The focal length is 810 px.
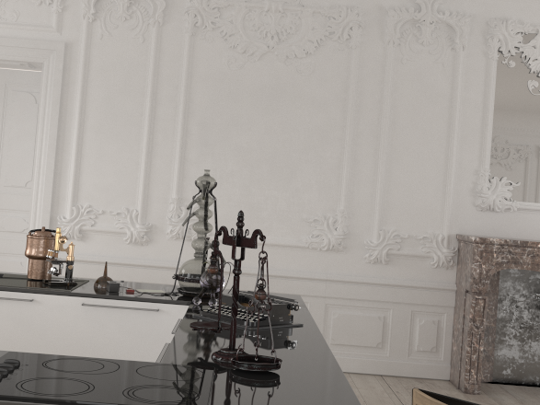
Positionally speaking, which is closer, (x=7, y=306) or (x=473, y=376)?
(x=7, y=306)

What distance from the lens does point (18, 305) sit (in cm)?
395

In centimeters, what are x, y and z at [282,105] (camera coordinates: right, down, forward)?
(11, -83, 691)

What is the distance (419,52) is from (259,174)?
5.66 feet

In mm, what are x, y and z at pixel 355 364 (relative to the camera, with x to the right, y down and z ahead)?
(720, 1358, 6925)

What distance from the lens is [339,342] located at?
22.7ft

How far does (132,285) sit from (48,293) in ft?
1.88

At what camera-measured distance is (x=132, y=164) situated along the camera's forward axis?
6877mm

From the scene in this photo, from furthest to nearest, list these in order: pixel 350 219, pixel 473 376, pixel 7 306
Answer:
pixel 350 219, pixel 473 376, pixel 7 306

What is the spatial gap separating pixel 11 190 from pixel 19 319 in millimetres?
3719

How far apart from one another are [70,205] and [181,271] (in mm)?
2984

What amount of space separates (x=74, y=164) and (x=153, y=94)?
89 centimetres

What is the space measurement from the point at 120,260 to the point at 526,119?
3.66m

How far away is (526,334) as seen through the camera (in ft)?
23.3

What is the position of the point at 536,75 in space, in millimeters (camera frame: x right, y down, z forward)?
(2288, -1095, 6984)

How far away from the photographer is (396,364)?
6.94m

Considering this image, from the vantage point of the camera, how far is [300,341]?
3097 mm

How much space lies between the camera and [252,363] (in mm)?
2455

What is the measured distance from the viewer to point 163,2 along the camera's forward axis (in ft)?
22.4

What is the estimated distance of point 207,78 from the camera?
22.6 feet

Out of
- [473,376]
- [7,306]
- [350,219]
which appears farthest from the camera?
[350,219]

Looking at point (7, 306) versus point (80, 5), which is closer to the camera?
point (7, 306)
